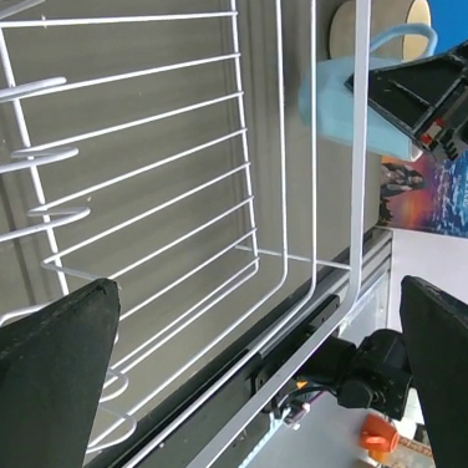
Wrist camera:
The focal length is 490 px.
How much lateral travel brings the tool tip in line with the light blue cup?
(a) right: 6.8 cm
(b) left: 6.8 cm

a

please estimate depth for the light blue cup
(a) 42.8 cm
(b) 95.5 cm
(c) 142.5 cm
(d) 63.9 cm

a

